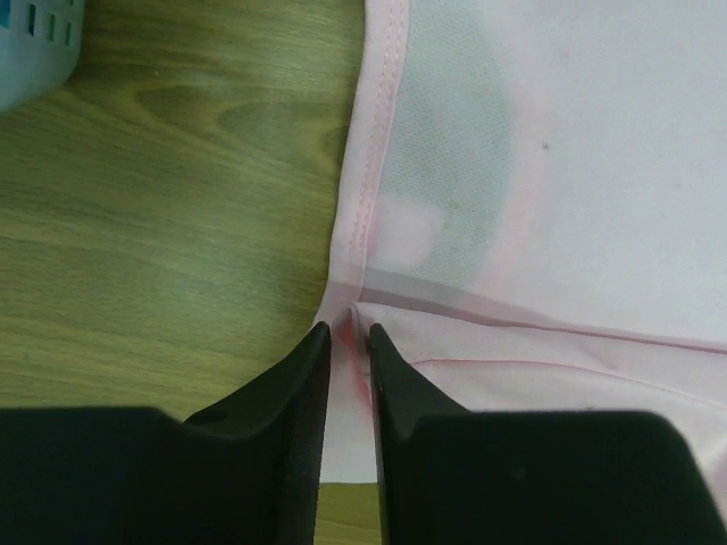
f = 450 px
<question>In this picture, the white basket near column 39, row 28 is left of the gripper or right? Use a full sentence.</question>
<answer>The side of the gripper that the white basket near column 39, row 28 is on is the left.</answer>
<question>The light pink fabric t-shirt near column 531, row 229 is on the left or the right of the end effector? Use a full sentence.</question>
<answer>For alignment with the light pink fabric t-shirt near column 531, row 229, the direction of travel is right.</answer>
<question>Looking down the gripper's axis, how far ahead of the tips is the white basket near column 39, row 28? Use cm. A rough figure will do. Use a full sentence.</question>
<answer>The approach-axis offset between the TCP and the white basket near column 39, row 28 is 3 cm.</answer>
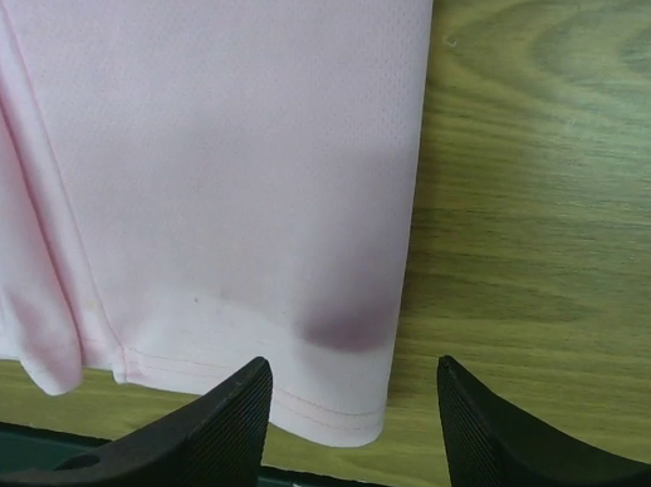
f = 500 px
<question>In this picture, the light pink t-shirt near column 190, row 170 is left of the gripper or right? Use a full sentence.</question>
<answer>The side of the gripper that the light pink t-shirt near column 190, row 170 is on is the left.</answer>
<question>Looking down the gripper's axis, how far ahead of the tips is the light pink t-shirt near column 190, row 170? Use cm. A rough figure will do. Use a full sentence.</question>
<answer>The approach-axis offset between the TCP and the light pink t-shirt near column 190, row 170 is 4 cm.</answer>
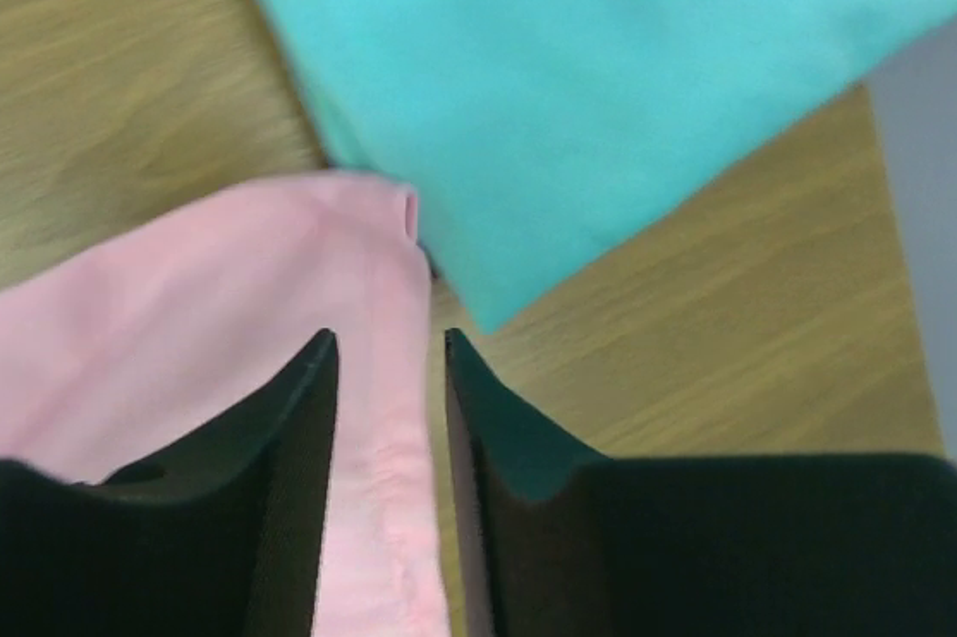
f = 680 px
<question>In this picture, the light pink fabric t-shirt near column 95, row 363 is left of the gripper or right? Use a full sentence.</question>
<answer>The side of the gripper that the light pink fabric t-shirt near column 95, row 363 is on is the left.</answer>
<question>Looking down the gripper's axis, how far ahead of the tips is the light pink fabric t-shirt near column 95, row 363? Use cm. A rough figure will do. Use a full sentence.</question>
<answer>The approach-axis offset between the TCP and the light pink fabric t-shirt near column 95, row 363 is 3 cm.</answer>
